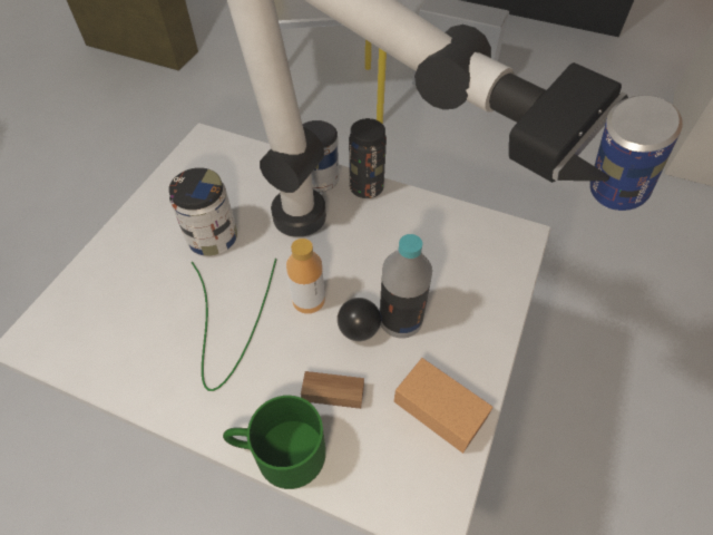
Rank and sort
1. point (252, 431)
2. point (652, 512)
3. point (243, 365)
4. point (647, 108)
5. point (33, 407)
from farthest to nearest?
point (33, 407) → point (652, 512) → point (243, 365) → point (252, 431) → point (647, 108)

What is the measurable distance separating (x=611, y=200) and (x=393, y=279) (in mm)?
273

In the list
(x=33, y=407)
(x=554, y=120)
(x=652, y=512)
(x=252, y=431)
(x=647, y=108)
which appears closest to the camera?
(x=647, y=108)

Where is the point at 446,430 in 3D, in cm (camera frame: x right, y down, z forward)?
(11.6, 21.1, 69.8)

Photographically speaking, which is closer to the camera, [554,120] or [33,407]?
[554,120]

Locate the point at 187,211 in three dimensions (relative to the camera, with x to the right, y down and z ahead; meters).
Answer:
(-0.255, -0.085, 0.816)

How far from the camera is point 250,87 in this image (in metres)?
2.316

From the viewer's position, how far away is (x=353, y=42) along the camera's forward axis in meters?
2.518

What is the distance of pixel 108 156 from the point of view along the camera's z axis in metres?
2.059

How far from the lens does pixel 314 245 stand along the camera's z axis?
919 mm

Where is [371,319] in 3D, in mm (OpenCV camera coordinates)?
(21, 74, 768)

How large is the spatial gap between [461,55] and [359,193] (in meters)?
0.374

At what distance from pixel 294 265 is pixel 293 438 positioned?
23.3 centimetres

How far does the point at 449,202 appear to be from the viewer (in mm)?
978

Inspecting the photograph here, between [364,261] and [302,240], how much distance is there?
0.174 metres

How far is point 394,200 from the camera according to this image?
3.220 feet

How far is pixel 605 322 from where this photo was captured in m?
1.629

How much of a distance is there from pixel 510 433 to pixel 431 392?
822 mm

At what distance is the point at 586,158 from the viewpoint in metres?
2.054

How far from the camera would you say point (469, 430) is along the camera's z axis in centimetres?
68.6

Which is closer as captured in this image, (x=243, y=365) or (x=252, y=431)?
(x=252, y=431)

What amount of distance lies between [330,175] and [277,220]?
0.433ft

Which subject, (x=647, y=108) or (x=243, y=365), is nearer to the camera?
(x=647, y=108)
